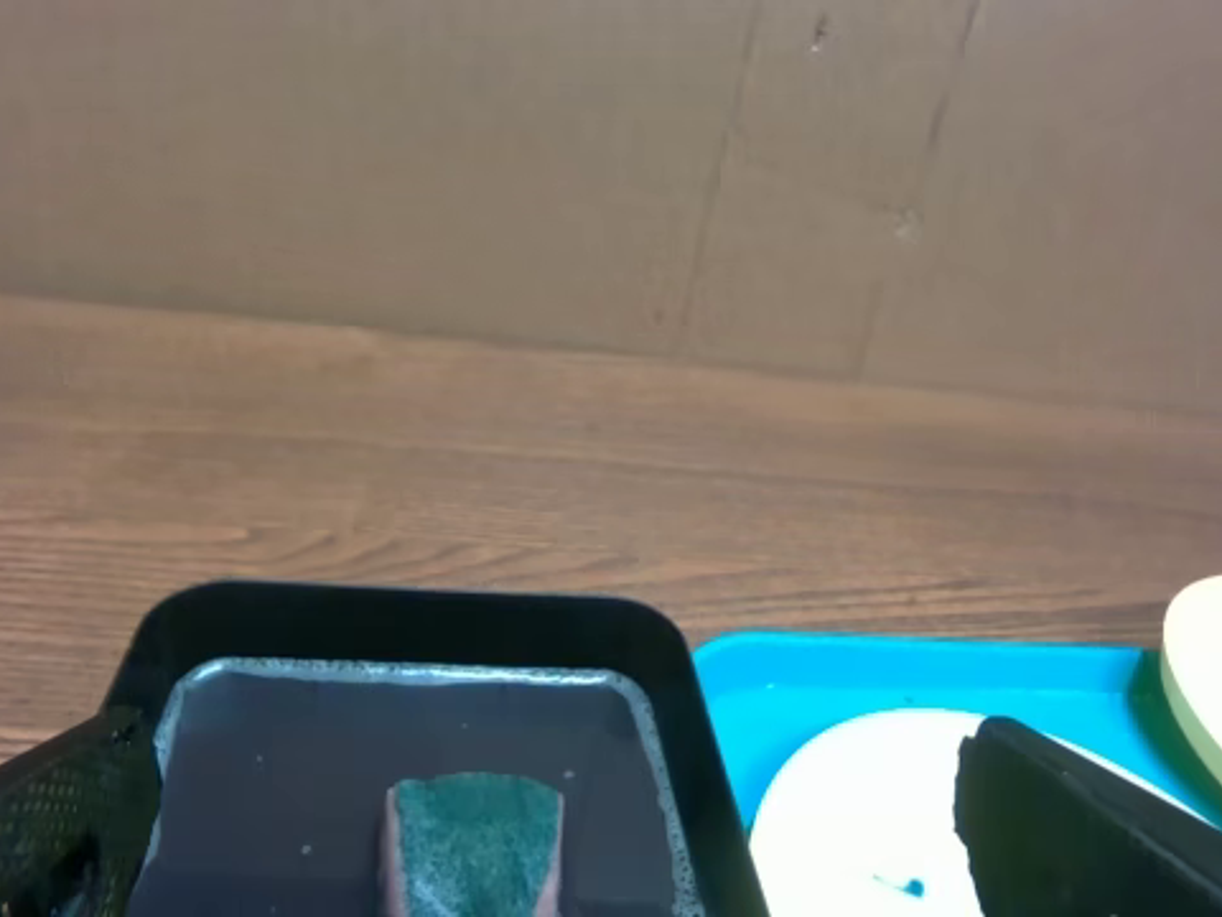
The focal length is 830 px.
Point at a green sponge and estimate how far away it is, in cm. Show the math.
Pixel: (474, 841)
Edge pixels: (393, 844), (558, 844)
Size in pixels = 558 - 393 = 165 px
True size ≈ 4.6 cm
Depth = focal length * true size / size in pixels = 830 * 4.6 / 165 = 23.1 cm
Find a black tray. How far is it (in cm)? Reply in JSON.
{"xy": [408, 625], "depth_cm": 29.9}
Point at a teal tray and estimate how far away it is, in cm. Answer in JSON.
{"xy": [889, 689], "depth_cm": 34.2}
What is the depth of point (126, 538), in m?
0.364
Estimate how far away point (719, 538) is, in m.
0.426
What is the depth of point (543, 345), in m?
0.614
